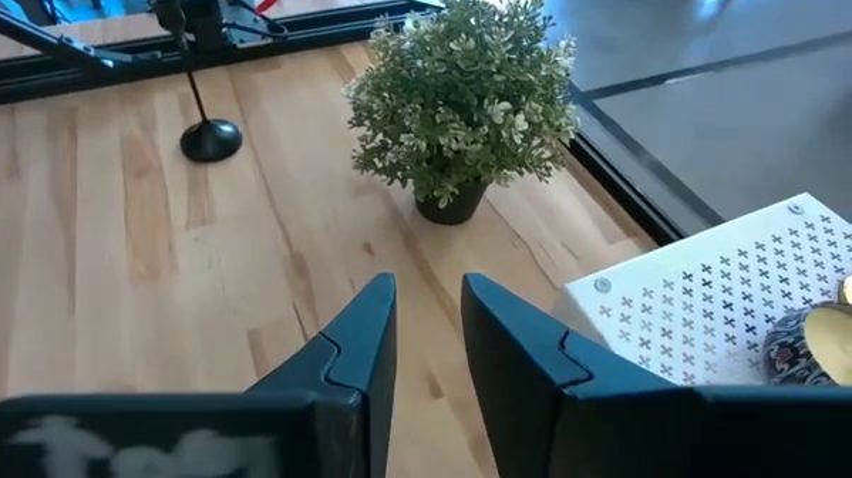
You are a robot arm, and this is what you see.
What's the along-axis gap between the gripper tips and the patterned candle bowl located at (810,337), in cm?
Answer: Roughly 9cm
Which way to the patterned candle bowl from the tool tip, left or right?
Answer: Right
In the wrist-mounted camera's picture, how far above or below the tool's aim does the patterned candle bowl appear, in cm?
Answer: Down by 7cm
